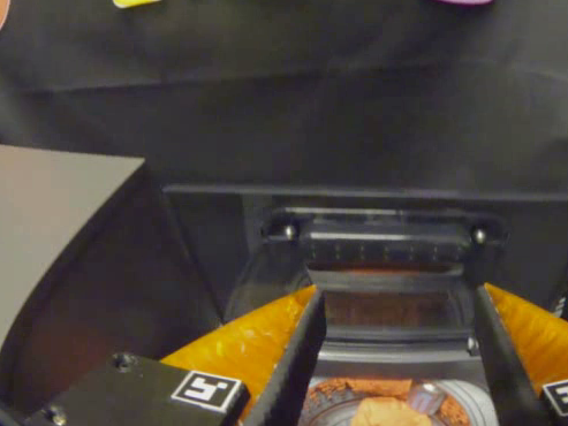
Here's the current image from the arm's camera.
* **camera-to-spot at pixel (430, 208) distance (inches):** 10.0
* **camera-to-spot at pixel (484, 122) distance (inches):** 23.0
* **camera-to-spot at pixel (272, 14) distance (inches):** 19.7
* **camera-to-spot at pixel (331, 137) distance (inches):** 26.2
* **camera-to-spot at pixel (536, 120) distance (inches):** 20.5
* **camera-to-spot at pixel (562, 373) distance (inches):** 2.8
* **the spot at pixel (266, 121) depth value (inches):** 25.7
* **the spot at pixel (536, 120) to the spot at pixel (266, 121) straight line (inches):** 19.3
